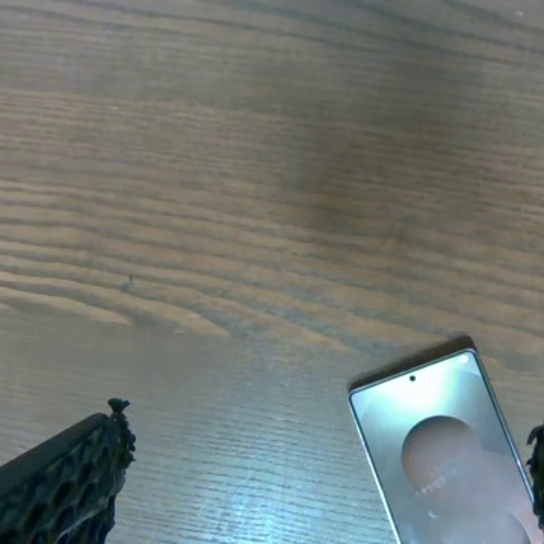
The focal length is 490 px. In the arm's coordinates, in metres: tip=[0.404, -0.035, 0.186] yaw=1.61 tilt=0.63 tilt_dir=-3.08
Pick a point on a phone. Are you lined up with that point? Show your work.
Phone: at (440, 448)
Spot straight below the gripper: (333, 387)
Gap right in the picture ≈ 0.060 m
Gap up in the picture ≈ -0.031 m
Picture right, in the arm's axes = (cos(yaw), sin(yaw)) = (cos(1.61), sin(1.61)) = (-0.039, 0.999)
Picture up, in the arm's axes = (-sin(yaw), cos(yaw)) = (-0.999, -0.039)
Move = gap right × picture right + gap up × picture up = 0.060 × (-0.039, 0.999) + (-0.031) × (-0.999, -0.039) = (0.029, 0.061) m
New position = tip + move = (0.404, -0.035) + (0.029, 0.061) = (0.433, 0.026) m
Distance to move = √(0.029² + 0.061²) = 0.068 m
Lined up (within 0.02 m)? 0.068 ≥ 0.02, so no
